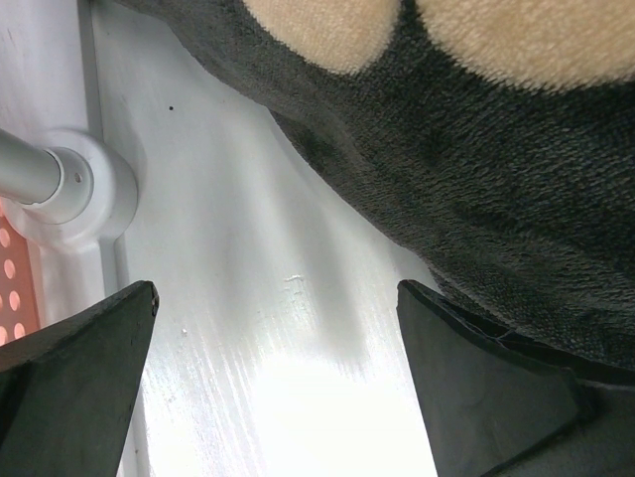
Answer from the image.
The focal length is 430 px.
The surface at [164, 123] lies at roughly 22.6 centimeters from the camera.
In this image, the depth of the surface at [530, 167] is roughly 9.8 centimeters.
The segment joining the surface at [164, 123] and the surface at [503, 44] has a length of 19.0 centimeters.
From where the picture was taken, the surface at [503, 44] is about 7.9 centimeters away.
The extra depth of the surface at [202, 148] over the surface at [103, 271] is 3.0 centimeters.
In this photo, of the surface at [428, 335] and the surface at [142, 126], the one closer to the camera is the surface at [428, 335].
